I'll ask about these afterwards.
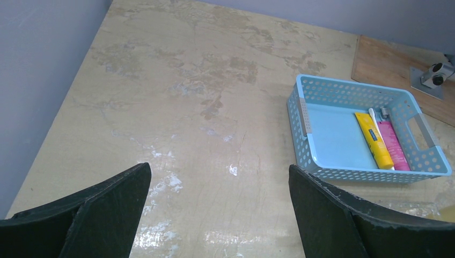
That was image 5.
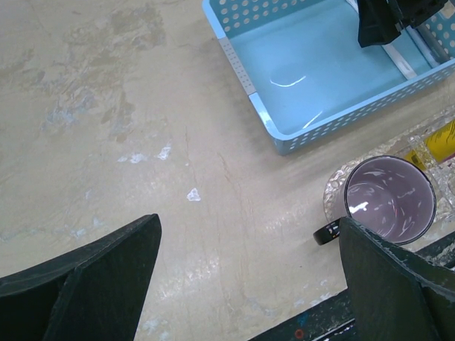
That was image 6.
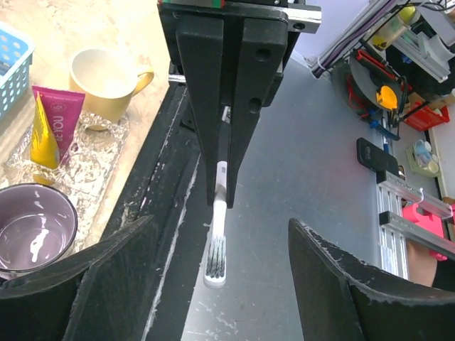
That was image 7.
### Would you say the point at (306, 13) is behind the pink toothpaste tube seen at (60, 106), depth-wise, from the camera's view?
no

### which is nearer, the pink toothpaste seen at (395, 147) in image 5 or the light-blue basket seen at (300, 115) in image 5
the light-blue basket

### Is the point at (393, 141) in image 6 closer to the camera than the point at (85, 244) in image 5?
no

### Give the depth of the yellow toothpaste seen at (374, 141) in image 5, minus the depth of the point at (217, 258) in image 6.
13.0 cm

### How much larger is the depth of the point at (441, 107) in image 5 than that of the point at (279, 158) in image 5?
17.4 cm

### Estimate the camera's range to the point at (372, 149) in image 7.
76.8 cm

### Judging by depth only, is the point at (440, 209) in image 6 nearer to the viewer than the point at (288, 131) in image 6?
yes

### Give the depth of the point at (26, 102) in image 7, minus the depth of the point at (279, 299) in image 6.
7.4 cm

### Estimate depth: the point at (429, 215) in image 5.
47.7 cm

